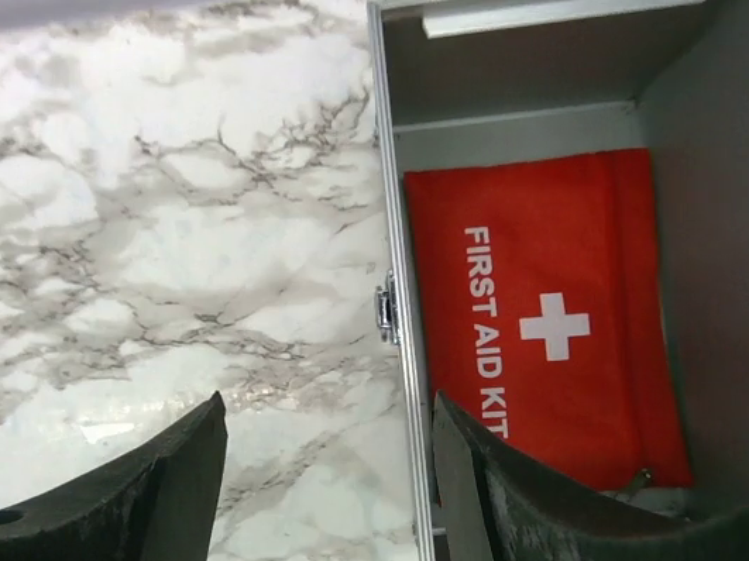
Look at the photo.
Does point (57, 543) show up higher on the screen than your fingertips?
No.
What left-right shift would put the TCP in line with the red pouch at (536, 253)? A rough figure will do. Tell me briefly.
Best guess: 4 inches right.
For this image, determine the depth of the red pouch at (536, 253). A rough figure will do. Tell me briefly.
12 inches from the camera.
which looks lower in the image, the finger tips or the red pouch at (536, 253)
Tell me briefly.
The finger tips are lower in the image.
